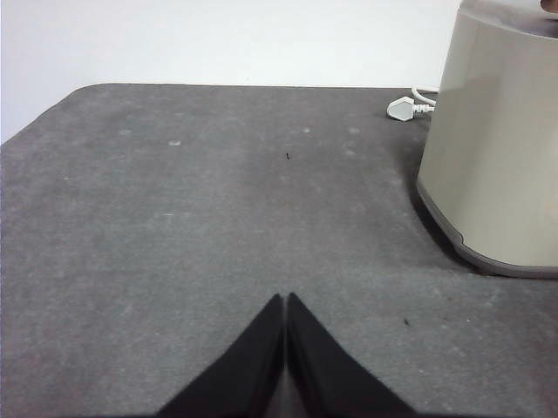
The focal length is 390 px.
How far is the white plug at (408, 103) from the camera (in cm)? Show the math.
Actual size: about 3.0 cm
Opposite edges: (406, 97), (413, 116)
Apparent size = sqrt((413 - 406)^2 + (116 - 97)^2) = 20 px
Depth = focal length * actual size / apparent size = 390 * 3.0 / 20 = 58.5 cm
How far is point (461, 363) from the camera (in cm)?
24.4
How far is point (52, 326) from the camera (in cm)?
25.8
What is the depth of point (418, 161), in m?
0.47
